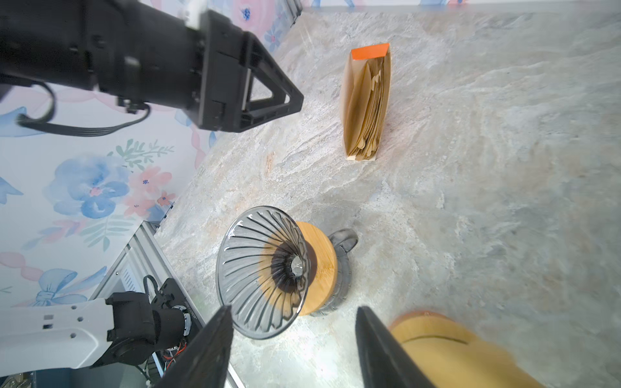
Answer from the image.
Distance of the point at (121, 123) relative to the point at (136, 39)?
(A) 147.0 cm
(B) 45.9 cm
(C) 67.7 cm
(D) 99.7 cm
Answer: (B)
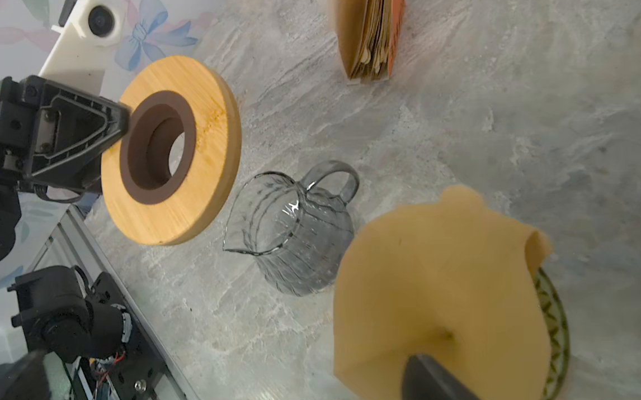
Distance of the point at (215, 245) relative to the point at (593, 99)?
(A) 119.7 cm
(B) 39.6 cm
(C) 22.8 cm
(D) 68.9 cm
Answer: (B)
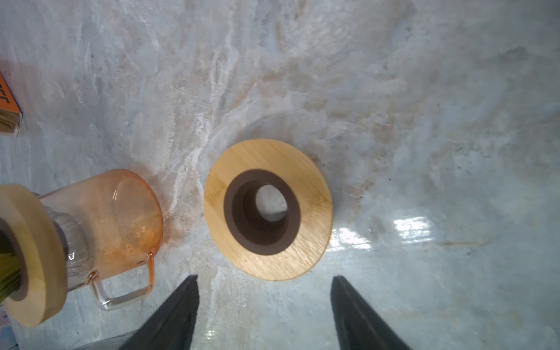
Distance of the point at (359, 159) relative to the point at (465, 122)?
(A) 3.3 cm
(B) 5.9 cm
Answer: (B)
